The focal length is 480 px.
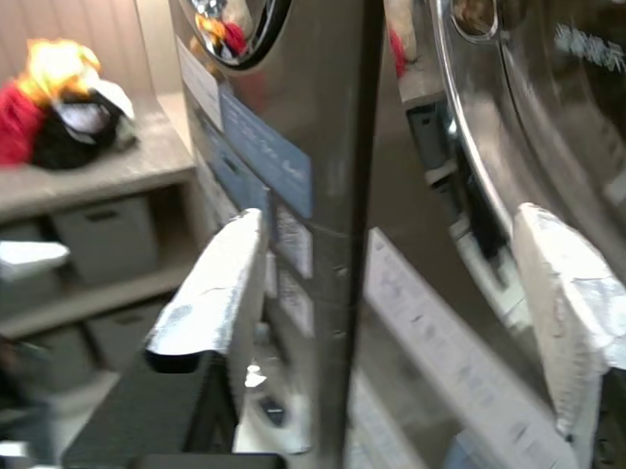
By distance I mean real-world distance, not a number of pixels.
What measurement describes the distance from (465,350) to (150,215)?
118.5cm

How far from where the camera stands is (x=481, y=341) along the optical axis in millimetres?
365

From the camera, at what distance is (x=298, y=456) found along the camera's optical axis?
1.061 meters

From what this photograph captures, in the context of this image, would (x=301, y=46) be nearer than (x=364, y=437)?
Yes

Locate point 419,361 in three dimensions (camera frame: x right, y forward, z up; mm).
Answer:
(103, 461, -122)

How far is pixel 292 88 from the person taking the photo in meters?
0.575

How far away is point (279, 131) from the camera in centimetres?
63.4

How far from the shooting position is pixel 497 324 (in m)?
0.342

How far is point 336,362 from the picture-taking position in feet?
2.606

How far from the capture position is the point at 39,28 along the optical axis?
1367mm

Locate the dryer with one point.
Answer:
(618,119)

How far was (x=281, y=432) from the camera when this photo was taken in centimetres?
114.8

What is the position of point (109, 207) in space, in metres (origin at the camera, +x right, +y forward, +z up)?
(-0.527, 1.314, 0.070)

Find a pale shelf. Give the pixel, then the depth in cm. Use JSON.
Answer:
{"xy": [64, 182], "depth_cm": 121.7}

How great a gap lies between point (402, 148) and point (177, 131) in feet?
3.603

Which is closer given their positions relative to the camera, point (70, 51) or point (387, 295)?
point (387, 295)

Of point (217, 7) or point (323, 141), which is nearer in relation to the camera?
point (323, 141)

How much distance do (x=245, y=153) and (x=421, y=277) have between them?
44.6cm

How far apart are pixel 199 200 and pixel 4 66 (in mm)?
672
